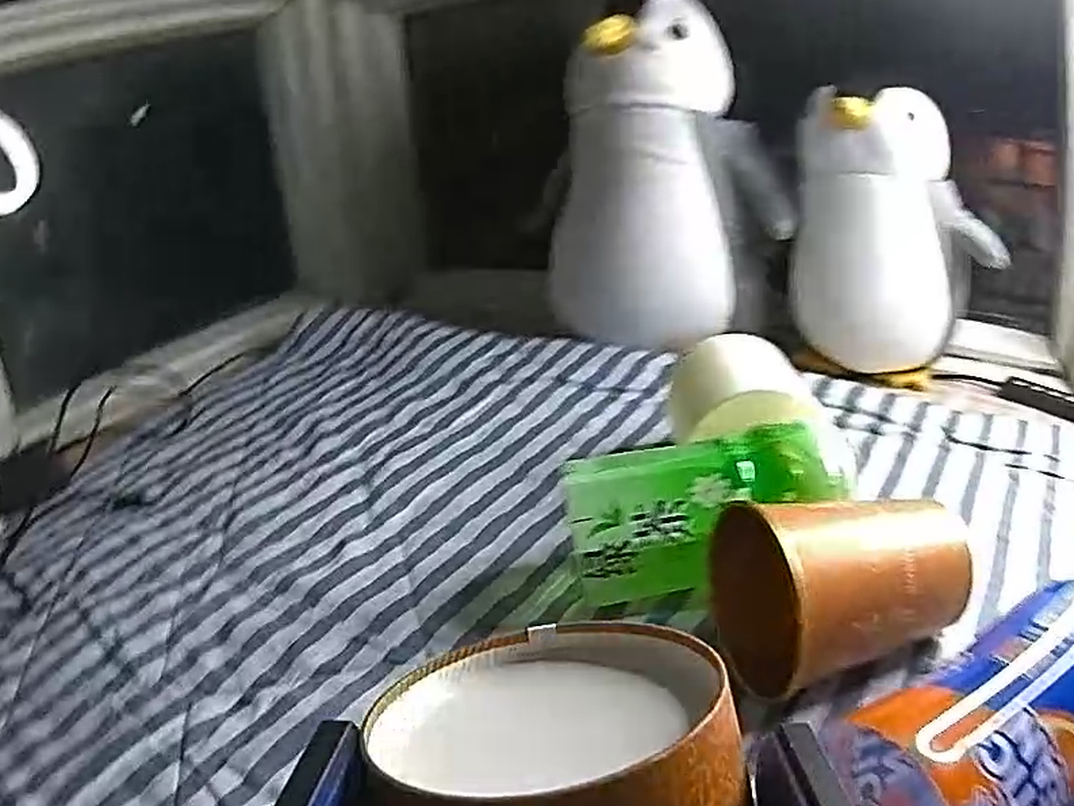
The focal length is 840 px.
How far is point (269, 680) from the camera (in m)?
0.339
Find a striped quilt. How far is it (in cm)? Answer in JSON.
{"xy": [351, 509], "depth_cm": 46.4}
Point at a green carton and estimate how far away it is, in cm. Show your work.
Position in the image: (643, 515)
Opposite edges: (571, 537), (847, 487)
Apparent size = sqrt((847 - 571)^2 + (537 - 487)^2) = 280 px
True size: about 11.4 cm
Depth = focal length * true size / apparent size = 840 * 11.4 / 280 = 34.2 cm
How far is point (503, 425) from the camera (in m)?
0.544
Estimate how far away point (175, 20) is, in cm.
64.0
